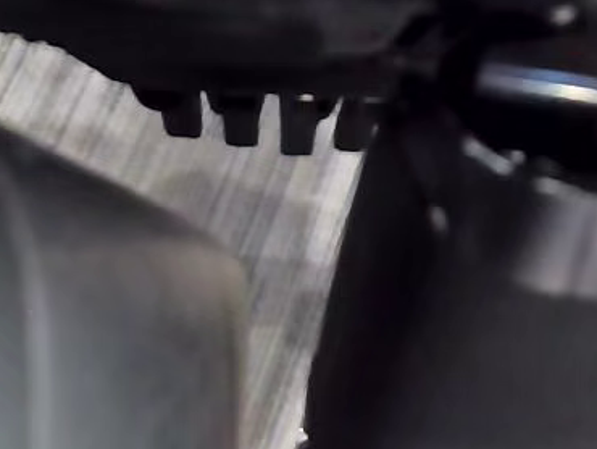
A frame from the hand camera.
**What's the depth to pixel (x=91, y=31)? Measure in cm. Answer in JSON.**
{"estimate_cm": 5.4}

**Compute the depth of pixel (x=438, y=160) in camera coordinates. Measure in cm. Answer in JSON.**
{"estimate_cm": 5.1}

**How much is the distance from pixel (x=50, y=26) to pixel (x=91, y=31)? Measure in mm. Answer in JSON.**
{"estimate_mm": 5}

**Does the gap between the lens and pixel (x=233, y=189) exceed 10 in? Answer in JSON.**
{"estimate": true}

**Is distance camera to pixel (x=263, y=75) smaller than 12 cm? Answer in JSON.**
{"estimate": true}

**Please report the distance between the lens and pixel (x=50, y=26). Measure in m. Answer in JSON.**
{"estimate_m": 0.054}

